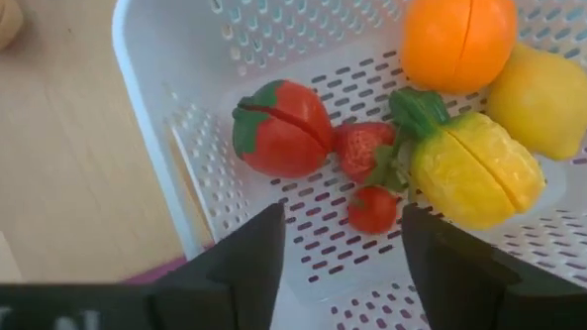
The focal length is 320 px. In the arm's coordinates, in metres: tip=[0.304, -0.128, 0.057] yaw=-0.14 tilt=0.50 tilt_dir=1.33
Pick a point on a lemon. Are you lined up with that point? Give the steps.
Lemon: pixel (543, 97)
Going straight down, the gripper lands at: (328, 219)
Gap right in the image: about 0.097 m
Gap up in the image: about 0.056 m
Image right, in the arm's axes = (cos(yaw), sin(yaw)) = (cos(-0.14), sin(-0.14)) = (0.990, -0.140)
Image up, in the arm's axes = (-sin(yaw), cos(yaw)) = (0.140, 0.990)
Move = gap right * image right + gap up * image up = 0.097 * (0.990, -0.140) + 0.056 * (0.140, 0.990) = (0.104, 0.042) m
Goal = tip + move = (0.304, -0.128) + (0.104, 0.042) = (0.408, -0.086) m
Length of the move = sqrt(0.104^2 + 0.042^2) = 0.112 m
Lined up (within 0.02 m)? 0.112 >= 0.02, so no
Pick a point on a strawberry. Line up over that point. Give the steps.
Strawberry: pixel (361, 151)
Going straight down, the gripper lands at: (328, 219)
Gap right in the image: about 0.013 m
Gap up in the image: about 0.032 m
Image right, in the arm's axes = (cos(yaw), sin(yaw)) = (cos(-0.14), sin(-0.14)) = (0.990, -0.140)
Image up, in the arm's axes = (-sin(yaw), cos(yaw)) = (0.140, 0.990)
Move = gap right * image right + gap up * image up = 0.013 * (0.990, -0.140) + 0.032 * (0.140, 0.990) = (0.017, 0.030) m
Goal = tip + move = (0.304, -0.128) + (0.017, 0.030) = (0.321, -0.098) m
Length of the move = sqrt(0.017^2 + 0.030^2) = 0.034 m
Lined up before the move (within 0.02 m)? 0.034 >= 0.02, so no
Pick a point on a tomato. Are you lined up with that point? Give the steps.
Tomato: pixel (282, 132)
Going straight down, the gripper lands at: (328, 219)
Gap right in the image: about -0.023 m
Gap up in the image: about 0.037 m
Image right, in the arm's axes = (cos(yaw), sin(yaw)) = (cos(-0.14), sin(-0.14)) = (0.990, -0.140)
Image up, in the arm's axes = (-sin(yaw), cos(yaw)) = (0.140, 0.990)
Move = gap right * image right + gap up * image up = -0.023 * (0.990, -0.140) + 0.037 * (0.140, 0.990) = (-0.018, 0.040) m
Goal = tip + move = (0.304, -0.128) + (-0.018, 0.040) = (0.286, -0.088) m
Length of the move = sqrt((-0.018)^2 + 0.040^2) = 0.044 m
Lined up (within 0.02 m)? 0.044 >= 0.02, so no
